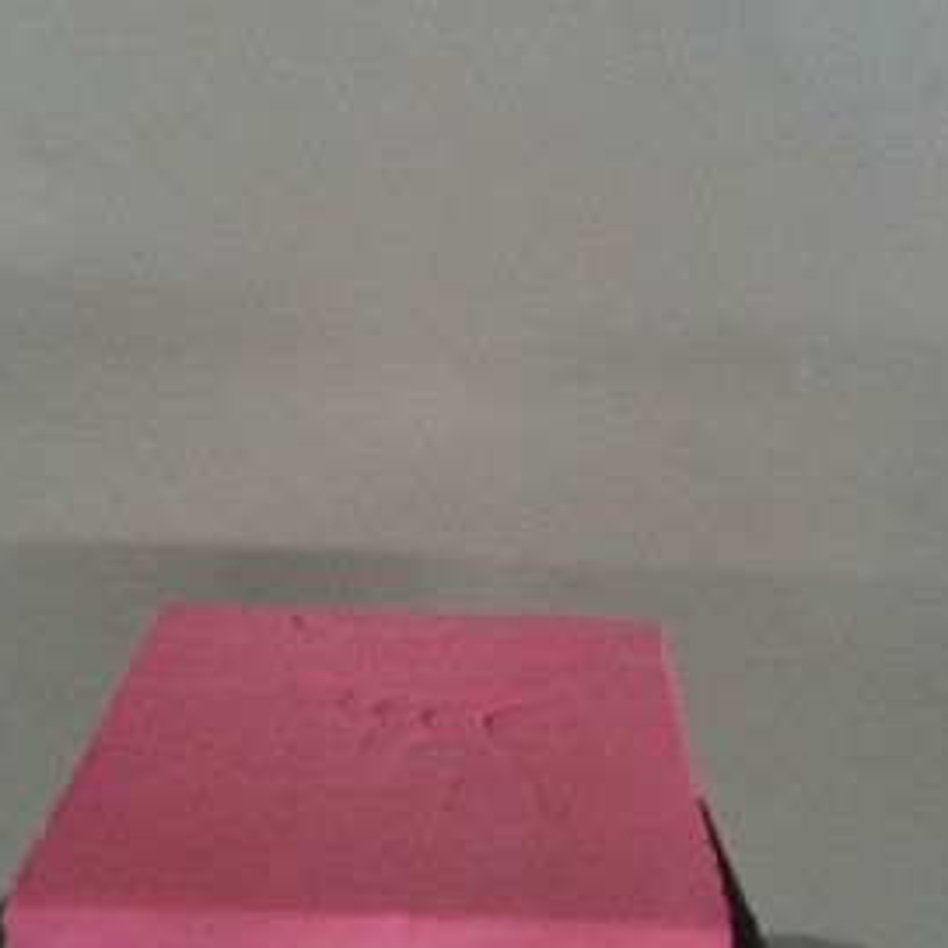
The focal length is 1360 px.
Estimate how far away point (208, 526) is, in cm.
22.9
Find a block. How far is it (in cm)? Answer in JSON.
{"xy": [369, 918], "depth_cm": 11.6}
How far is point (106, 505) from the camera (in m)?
0.227
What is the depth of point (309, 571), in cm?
23.1
